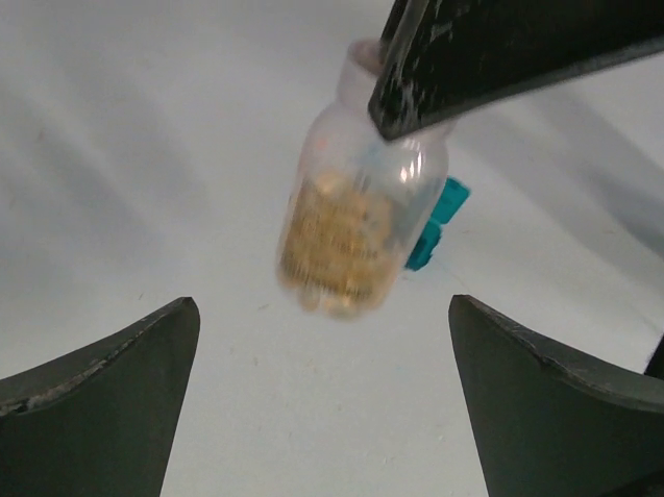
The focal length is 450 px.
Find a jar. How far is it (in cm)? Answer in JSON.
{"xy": [368, 187], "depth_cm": 13.9}
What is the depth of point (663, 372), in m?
0.350
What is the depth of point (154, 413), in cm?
11.2
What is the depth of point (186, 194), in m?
0.338
